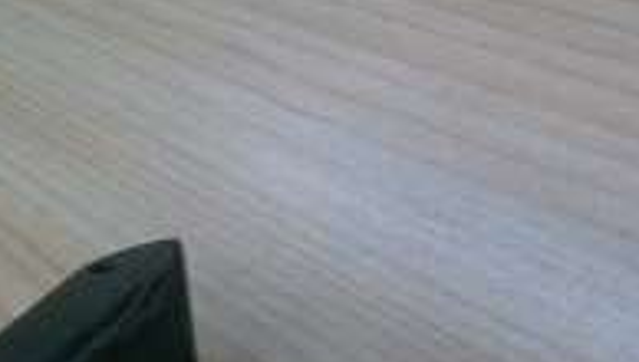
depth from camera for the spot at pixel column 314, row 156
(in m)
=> about 0.12 m
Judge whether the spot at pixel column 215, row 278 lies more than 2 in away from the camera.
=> yes
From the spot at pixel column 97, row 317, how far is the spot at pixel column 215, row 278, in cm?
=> about 4 cm
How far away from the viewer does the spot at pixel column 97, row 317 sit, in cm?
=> about 7 cm
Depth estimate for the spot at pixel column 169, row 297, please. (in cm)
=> about 8 cm
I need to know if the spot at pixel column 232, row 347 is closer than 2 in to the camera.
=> no
